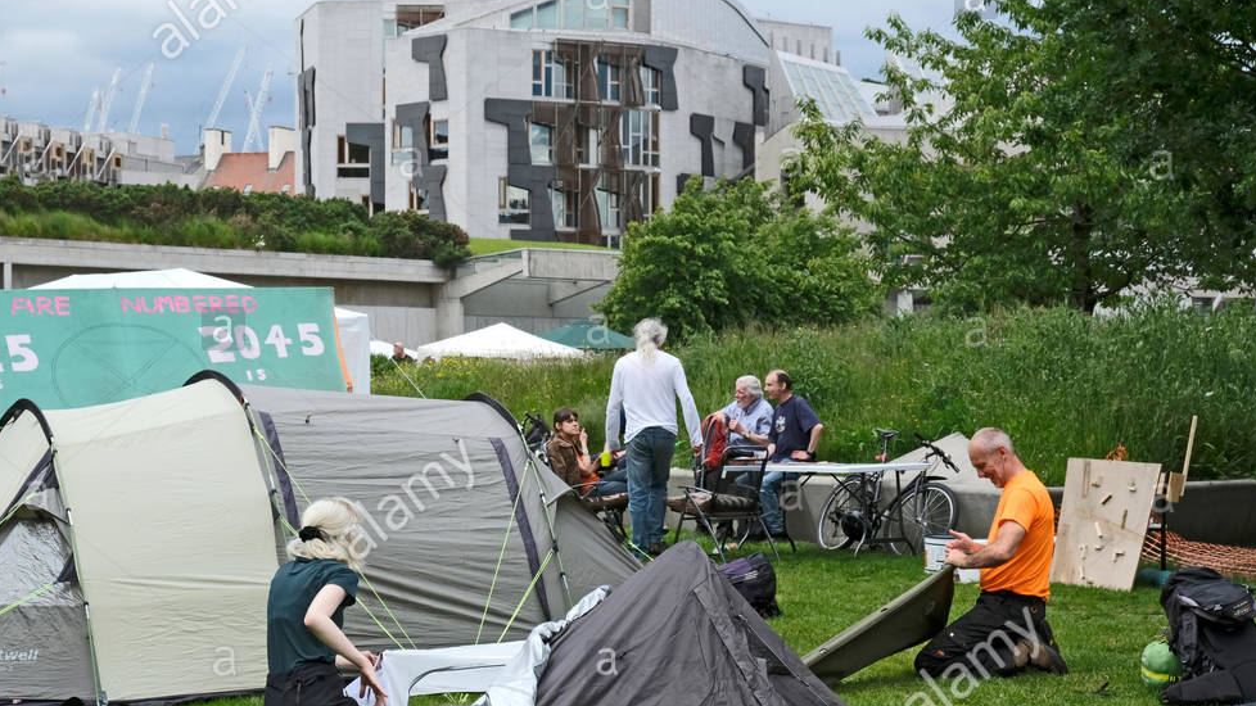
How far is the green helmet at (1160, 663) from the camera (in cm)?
839.1
